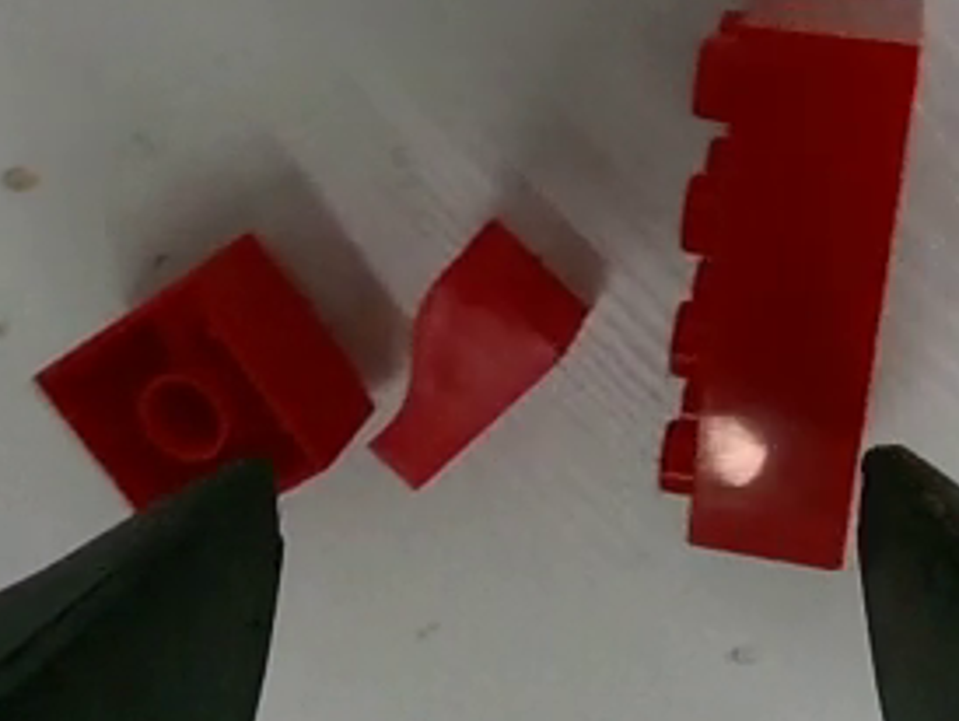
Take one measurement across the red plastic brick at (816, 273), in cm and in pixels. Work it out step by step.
True span ≈ 2.0 cm
Edge pixels: (700, 261), (885, 281)
Apparent span = √((885 - 700)² + (281 - 261)²) = 186 px
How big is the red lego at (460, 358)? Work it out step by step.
True span ≈ 3.4 cm
Edge pixels: (375, 449), (546, 268)
Apparent span = √((546 - 375)² + (449 - 268)²) = 249 px
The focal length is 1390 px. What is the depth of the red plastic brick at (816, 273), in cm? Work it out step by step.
Distance from the camera = focal length × true span / apparent span = 1390 × 2.0 / 186 = 14.9 cm
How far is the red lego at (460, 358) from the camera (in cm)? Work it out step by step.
Distance from the camera = focal length × true span / apparent span = 1390 × 3.4 / 249 = 19.0 cm
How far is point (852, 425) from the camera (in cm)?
15.7
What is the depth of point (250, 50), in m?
0.188
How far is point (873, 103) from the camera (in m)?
0.143
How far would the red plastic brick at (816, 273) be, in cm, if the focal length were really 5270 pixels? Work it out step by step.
Distance from the camera = focal length × true span / apparent span = 5270 × 2.0 / 186 = 56.7 cm
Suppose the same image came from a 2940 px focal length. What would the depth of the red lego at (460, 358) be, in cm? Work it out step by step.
Distance from the camera = focal length × true span / apparent span = 2940 × 3.4 / 249 = 40.1 cm
